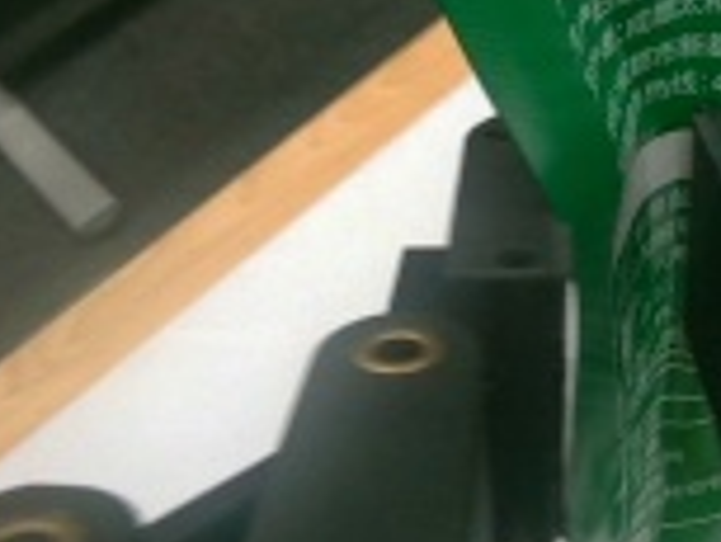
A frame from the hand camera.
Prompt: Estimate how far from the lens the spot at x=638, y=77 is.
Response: Close to 9.8 centimeters.

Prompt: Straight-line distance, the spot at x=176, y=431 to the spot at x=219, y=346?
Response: I get 3.7 centimeters.

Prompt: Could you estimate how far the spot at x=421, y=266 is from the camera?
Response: Its depth is about 9.2 centimeters.

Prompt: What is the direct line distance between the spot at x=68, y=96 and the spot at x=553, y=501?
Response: I'd say 177.8 centimeters.

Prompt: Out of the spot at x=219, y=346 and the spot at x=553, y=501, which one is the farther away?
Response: Looks like the spot at x=219, y=346.

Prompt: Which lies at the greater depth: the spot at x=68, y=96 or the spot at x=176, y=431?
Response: The spot at x=68, y=96 is the farther one.

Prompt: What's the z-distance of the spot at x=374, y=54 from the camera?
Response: Looks like 162.6 centimeters.

